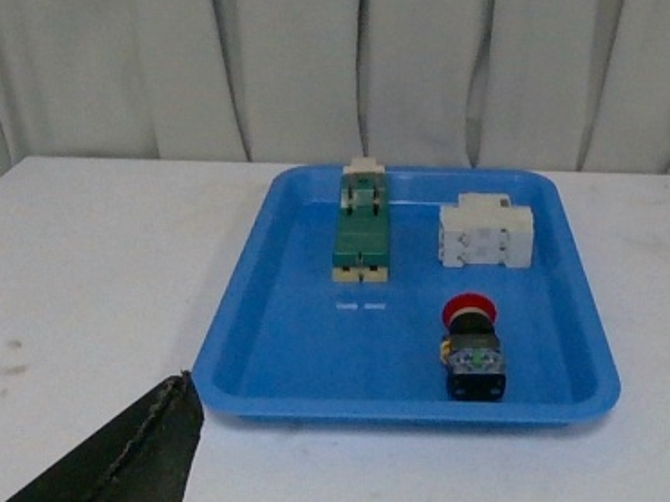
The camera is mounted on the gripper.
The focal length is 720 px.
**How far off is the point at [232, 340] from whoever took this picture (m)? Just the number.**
0.490

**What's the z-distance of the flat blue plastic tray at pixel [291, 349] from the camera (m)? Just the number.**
0.524

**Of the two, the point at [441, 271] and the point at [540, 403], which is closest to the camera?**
point at [540, 403]

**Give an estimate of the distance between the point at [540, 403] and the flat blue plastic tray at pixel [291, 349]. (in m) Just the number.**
0.178

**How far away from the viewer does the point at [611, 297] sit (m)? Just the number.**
0.561

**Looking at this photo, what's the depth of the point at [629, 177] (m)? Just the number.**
0.732

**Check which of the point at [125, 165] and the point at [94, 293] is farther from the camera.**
point at [125, 165]

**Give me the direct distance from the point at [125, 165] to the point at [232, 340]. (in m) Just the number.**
0.379

